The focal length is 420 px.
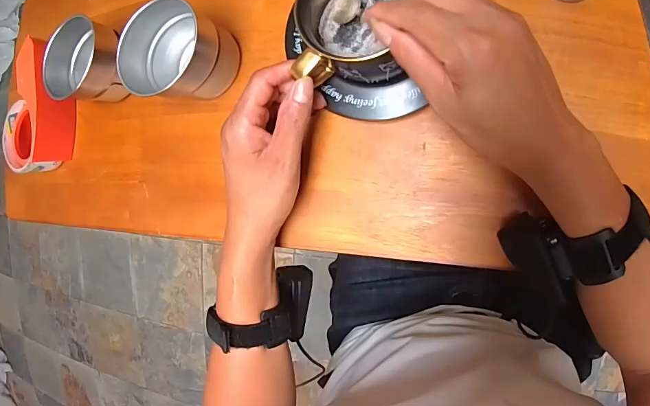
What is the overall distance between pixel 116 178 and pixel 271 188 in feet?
0.73

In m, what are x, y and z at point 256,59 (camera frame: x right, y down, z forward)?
(-0.061, -0.127, 0.353)

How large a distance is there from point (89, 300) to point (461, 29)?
1.75m

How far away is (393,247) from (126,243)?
130.0 centimetres

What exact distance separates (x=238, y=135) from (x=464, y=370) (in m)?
0.24

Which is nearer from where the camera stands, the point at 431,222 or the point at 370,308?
the point at 431,222

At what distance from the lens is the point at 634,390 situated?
0.24 m

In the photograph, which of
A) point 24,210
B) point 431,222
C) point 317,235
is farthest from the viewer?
point 24,210

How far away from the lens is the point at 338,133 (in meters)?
0.34

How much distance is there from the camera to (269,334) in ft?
1.09

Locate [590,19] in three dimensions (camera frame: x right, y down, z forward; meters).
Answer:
(0.209, -0.157, 0.268)

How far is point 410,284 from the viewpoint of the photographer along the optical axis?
514mm

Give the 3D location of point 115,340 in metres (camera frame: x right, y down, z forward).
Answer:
(-0.845, 0.521, 1.460)

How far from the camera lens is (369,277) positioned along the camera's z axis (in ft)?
1.78

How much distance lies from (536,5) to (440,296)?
1.143 feet

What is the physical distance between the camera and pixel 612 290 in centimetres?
23.9

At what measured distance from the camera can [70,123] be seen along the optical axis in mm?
430

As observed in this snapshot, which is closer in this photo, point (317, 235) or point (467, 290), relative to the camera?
point (317, 235)

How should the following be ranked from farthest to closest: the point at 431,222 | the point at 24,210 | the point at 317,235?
the point at 24,210, the point at 317,235, the point at 431,222

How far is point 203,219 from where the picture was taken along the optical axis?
0.38 m

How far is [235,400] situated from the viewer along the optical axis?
1.065 feet

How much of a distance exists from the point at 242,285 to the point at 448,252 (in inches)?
6.33
